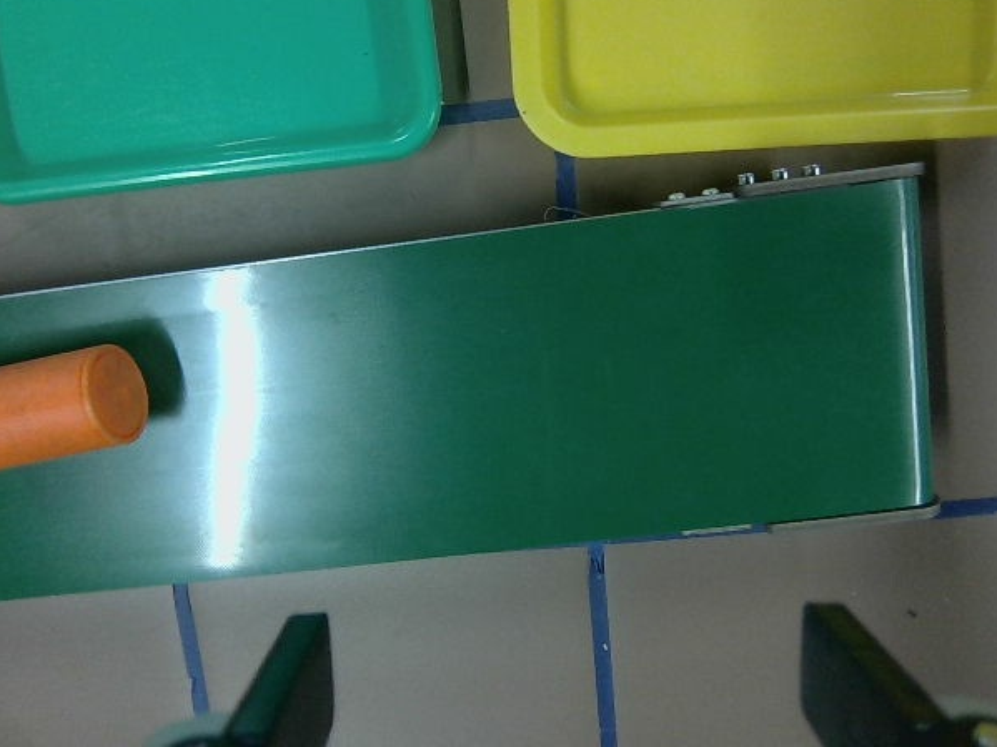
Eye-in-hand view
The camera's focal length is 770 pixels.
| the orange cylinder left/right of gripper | Left. |
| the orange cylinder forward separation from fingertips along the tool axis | 172 millimeters. |
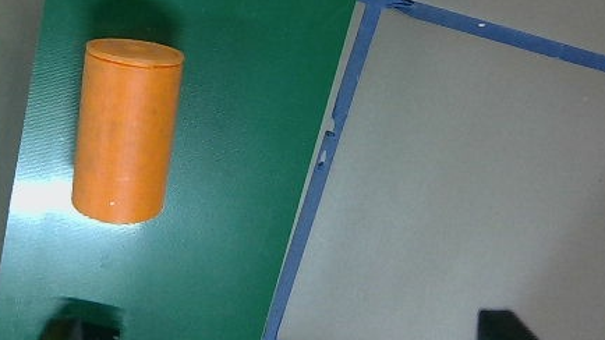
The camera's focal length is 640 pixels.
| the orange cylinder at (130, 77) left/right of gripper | Left. |
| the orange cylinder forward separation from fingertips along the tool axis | 133 millimeters. |
